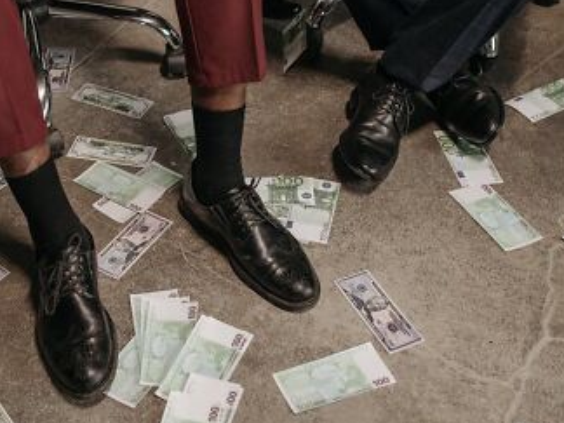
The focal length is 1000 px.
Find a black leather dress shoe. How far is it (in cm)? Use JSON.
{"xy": [73, 322], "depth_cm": 109.3}
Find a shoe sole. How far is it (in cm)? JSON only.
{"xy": [241, 267], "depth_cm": 119.2}
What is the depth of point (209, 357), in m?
1.115
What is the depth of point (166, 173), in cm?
136.0
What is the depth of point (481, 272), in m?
1.215
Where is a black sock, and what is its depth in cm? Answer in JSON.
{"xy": [218, 152], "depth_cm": 116.5}
